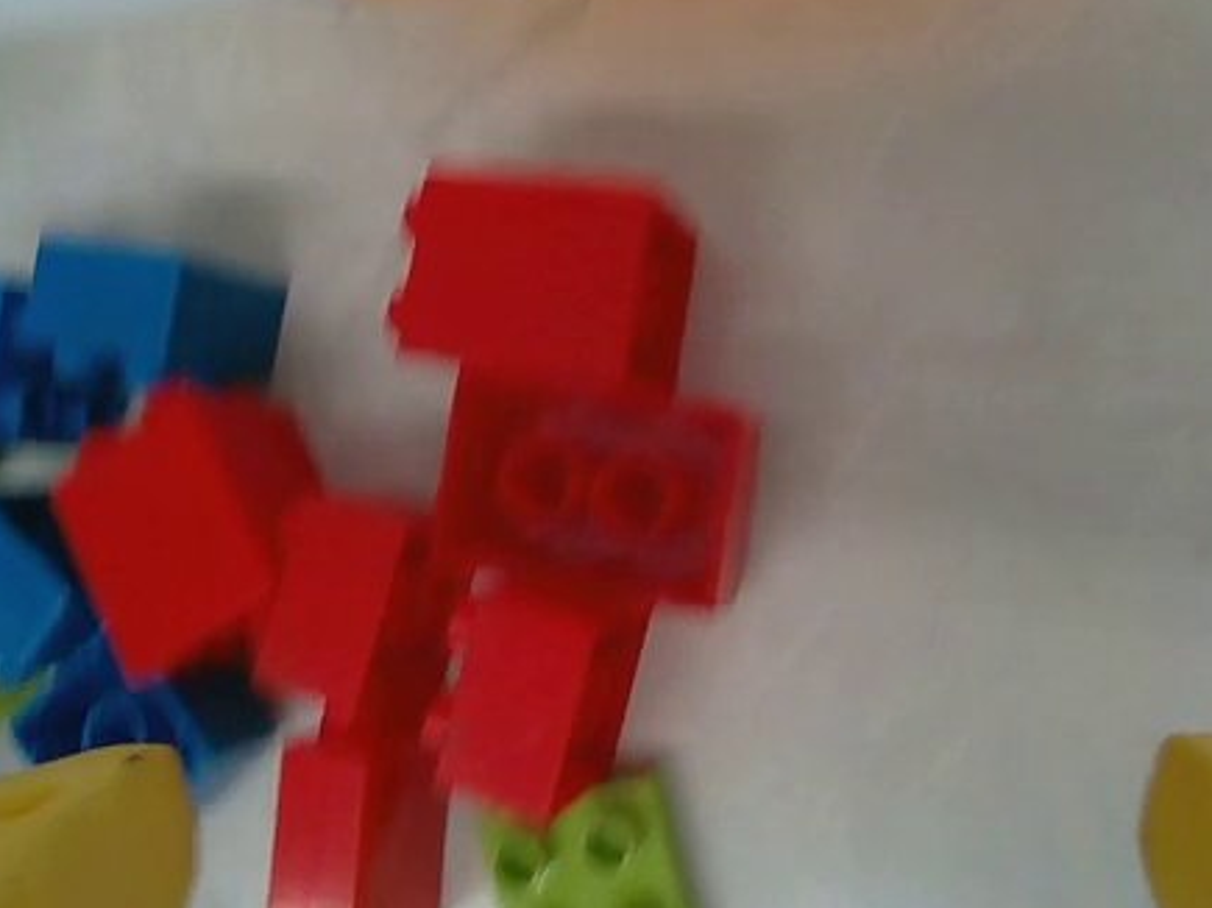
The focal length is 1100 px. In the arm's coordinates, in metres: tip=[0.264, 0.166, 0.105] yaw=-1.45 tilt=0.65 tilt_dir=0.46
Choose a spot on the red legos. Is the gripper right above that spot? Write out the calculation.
Red legos: pixel (578, 271)
Where the gripper would land: (803, 676)
Error right in the image ≈ -0.028 m
Error up in the image ≈ 0.063 m
Image right, in the arm's axes = (cos(yaw), sin(yaw)) = (cos(-1.45), sin(-1.45)) = (0.121, -0.993)
Image up, in the arm's axes = (-sin(yaw), cos(yaw)) = (0.993, 0.121)
Move = error right · image right + error up · image up = -0.028 · (0.121, -0.993) + 0.063 · (0.993, 0.121) = (0.059, 0.035) m
New position = tip + move = (0.264, 0.166) + (0.059, 0.035) = (0.323, 0.201) m
Length of the move = √(0.059² + 0.035²) = 0.069 m
Lined up (within 0.02 m)? 0.069 ≥ 0.02, so no
